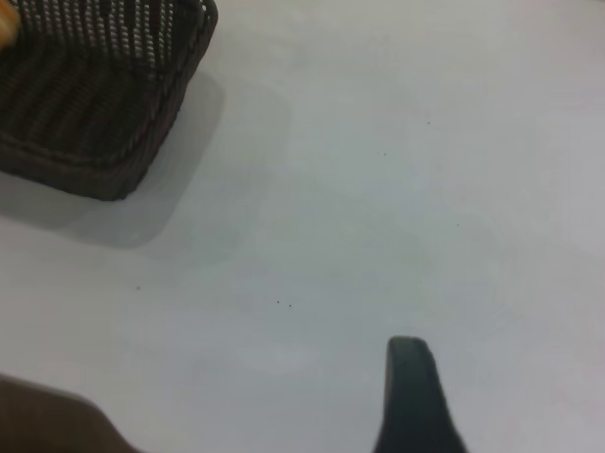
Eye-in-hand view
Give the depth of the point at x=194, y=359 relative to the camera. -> ~0.438 metres
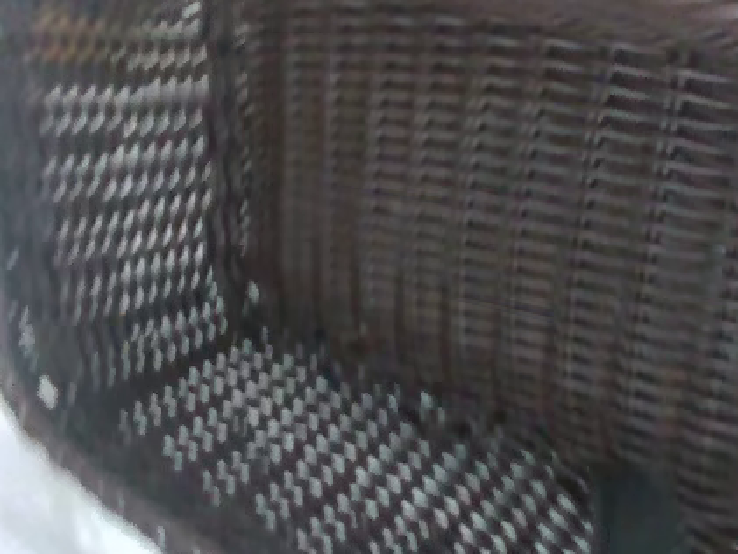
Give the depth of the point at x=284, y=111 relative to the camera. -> ~0.382 metres
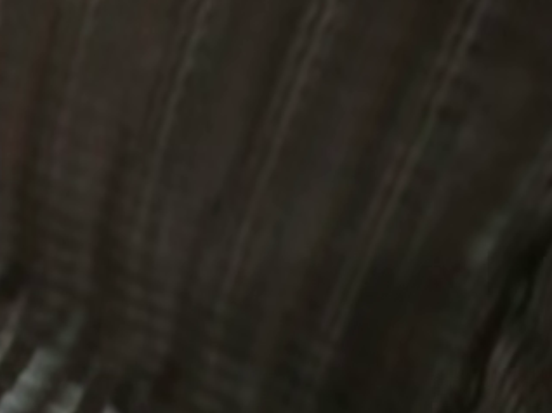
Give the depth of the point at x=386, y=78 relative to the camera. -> ~0.202 metres
